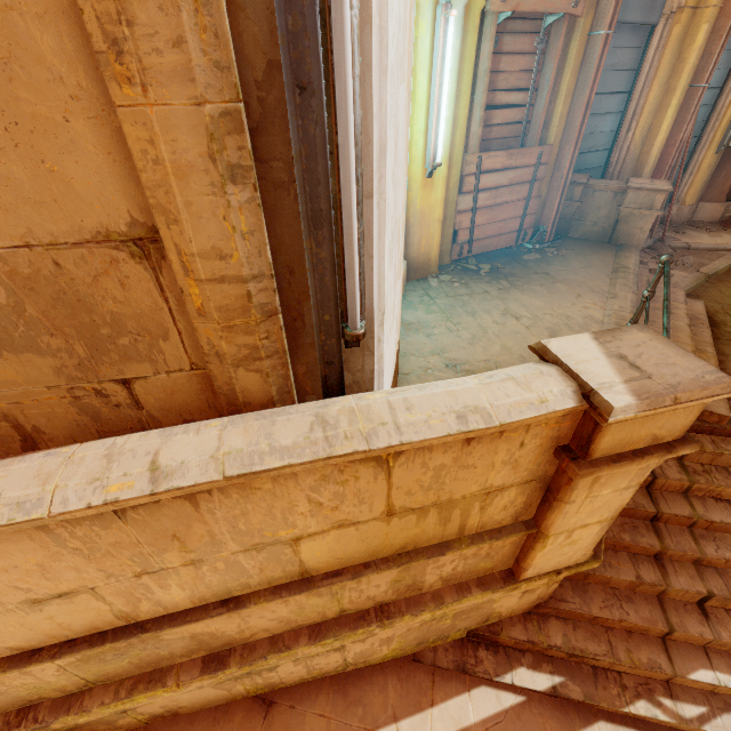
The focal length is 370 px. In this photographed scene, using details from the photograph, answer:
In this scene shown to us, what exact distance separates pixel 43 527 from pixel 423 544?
188cm

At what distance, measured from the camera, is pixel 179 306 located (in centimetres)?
150

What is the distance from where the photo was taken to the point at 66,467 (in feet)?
4.68

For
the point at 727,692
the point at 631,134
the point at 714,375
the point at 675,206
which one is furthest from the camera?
the point at 675,206

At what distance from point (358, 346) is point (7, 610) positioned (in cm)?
204

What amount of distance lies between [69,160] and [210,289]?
1.81 feet

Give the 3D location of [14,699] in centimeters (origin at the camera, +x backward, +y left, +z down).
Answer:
(-215, 207, 197)

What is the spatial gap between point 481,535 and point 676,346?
1552mm

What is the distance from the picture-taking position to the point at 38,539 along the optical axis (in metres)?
1.44

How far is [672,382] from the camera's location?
5.64 ft

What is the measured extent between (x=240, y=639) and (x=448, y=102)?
18.1ft

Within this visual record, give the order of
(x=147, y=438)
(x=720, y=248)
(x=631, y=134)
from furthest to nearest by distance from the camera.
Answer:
(x=720, y=248) → (x=631, y=134) → (x=147, y=438)

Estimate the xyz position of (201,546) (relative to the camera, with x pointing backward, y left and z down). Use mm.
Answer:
(-1729, 775, 856)

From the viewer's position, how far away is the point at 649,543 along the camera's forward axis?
3672mm

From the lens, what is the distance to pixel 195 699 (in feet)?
9.49

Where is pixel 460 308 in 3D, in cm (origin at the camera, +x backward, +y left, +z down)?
(-473, -123, -73)

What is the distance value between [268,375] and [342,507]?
0.75 m

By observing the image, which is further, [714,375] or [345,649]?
[345,649]

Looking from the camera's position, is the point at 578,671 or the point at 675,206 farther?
the point at 675,206

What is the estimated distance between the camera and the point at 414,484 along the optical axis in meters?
1.85

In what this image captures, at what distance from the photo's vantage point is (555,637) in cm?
351

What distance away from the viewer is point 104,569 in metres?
1.66

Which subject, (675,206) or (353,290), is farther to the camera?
(675,206)
